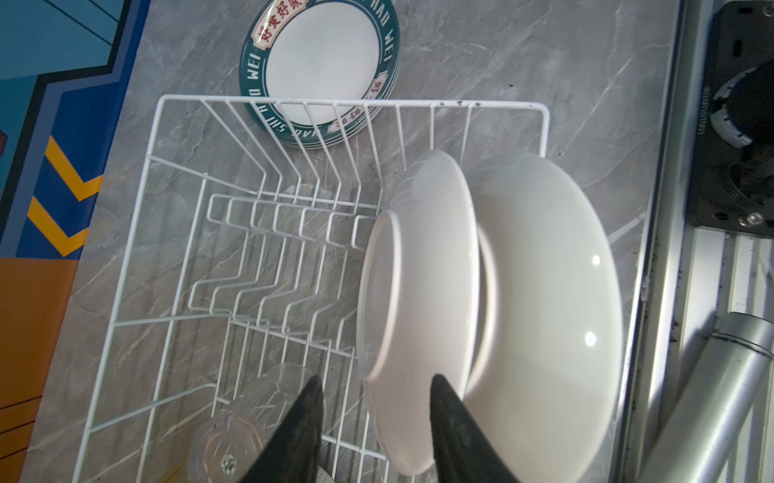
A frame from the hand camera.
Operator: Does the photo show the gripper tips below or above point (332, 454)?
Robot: above
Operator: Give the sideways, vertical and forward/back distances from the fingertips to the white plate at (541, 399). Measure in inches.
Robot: 2.7 inches to the right, 0.8 inches down, 0.4 inches forward
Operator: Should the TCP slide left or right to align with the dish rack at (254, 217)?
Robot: left
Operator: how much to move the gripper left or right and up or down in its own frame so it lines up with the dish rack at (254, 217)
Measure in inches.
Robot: 6.1 inches to the left, 1.9 inches down
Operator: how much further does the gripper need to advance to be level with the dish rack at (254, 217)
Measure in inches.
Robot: 10.4 inches
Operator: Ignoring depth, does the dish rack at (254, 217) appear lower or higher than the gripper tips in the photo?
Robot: higher
